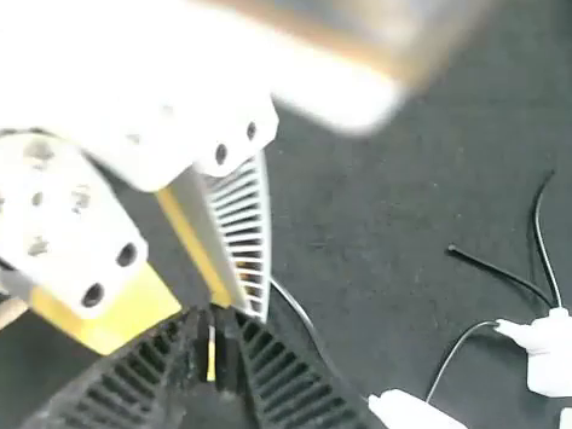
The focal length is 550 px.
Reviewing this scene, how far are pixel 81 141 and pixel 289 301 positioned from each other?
9.38 inches

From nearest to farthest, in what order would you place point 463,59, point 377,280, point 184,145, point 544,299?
1. point 184,145
2. point 377,280
3. point 544,299
4. point 463,59

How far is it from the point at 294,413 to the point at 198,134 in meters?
0.06

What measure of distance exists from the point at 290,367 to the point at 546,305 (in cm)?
35.6

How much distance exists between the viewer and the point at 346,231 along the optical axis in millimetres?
359

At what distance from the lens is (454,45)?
45.7cm

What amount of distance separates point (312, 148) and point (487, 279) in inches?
6.02

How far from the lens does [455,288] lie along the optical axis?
1.240 ft

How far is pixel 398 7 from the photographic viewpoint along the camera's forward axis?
446 mm

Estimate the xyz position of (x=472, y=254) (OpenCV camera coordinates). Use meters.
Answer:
(0.129, 0.028, 0.393)

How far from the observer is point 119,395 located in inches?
3.74

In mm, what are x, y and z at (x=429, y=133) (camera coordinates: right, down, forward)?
(105, -59, 415)

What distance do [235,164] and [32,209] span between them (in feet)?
0.16

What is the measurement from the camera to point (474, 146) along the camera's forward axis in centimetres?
42.9

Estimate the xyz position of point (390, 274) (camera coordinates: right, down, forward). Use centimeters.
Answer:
(6.7, 3.9, 36.1)

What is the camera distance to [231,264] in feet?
0.48

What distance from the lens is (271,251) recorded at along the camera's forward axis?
1.091ft

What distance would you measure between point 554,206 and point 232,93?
38.6 centimetres

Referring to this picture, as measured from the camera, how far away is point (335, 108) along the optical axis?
38.8 cm

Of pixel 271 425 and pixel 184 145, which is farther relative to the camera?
pixel 184 145

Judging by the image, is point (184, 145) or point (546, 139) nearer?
point (184, 145)

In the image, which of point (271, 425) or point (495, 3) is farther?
point (495, 3)

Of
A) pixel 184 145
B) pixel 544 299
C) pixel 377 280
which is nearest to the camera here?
pixel 184 145
